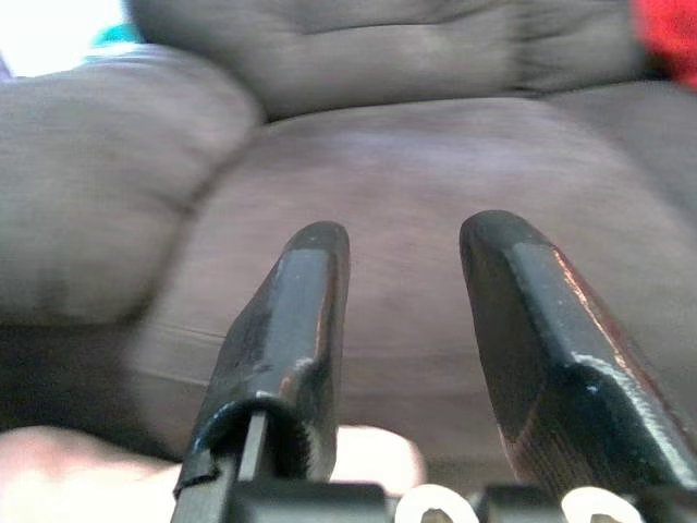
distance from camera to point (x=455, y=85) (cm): 80.8
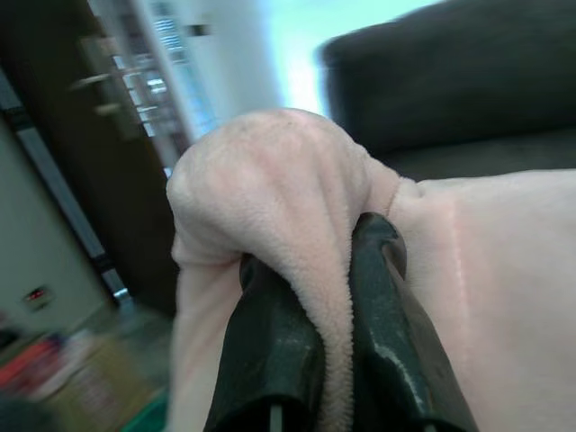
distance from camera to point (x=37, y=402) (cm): 71.3
